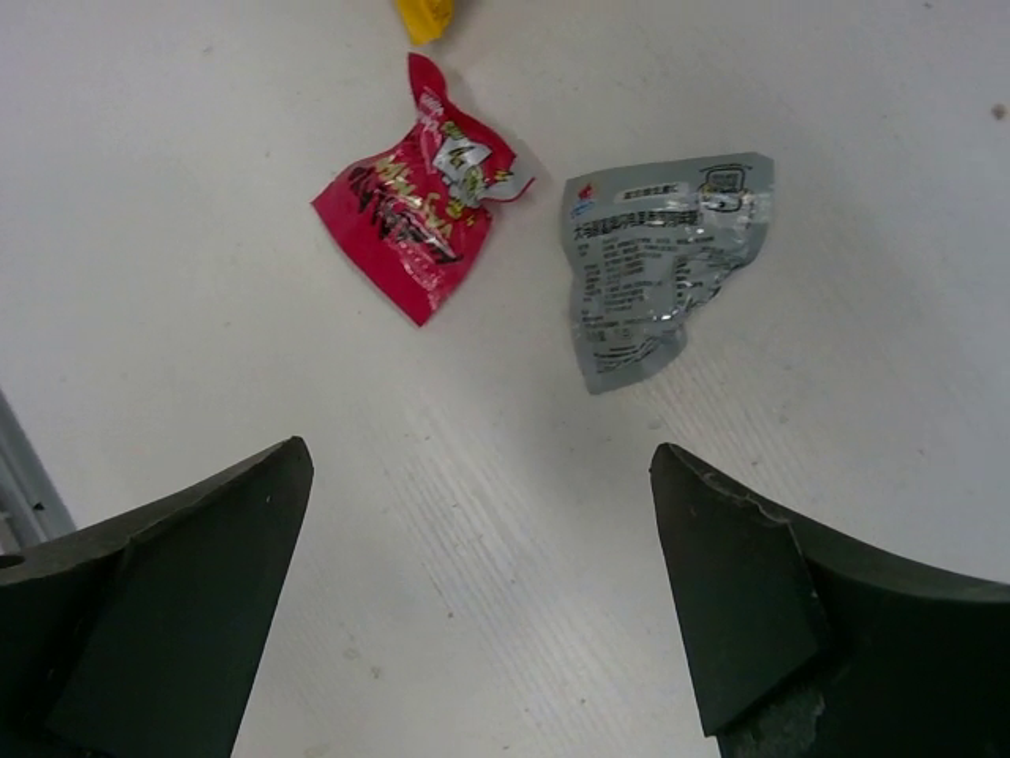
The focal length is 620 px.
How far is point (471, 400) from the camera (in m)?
0.297
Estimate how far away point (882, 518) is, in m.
0.267
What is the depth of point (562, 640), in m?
0.288
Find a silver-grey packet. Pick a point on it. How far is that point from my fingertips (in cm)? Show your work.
Where the fingertips would meet: pixel (479, 457), depth ≈ 14.9 cm
Silver-grey packet: pixel (654, 232), depth ≈ 26.0 cm
Ahead = object depth − fingertip depth = 26.0 − 14.9 = 11.1 cm
Right of the fingertips ≈ 6.9 cm
Down from the fingertips ≈ -8.2 cm
Distance = √(ahead² + right² + down²) = √(11.1² + 6.9² + (-8.2)²) = 15.4 cm
